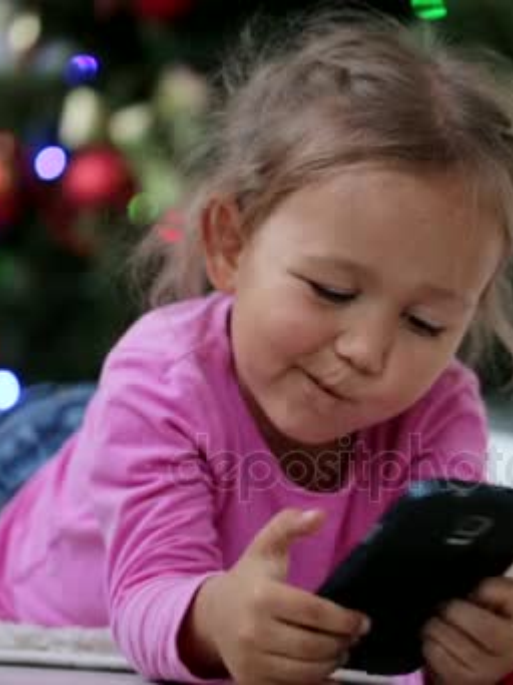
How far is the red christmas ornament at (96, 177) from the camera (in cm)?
232.2
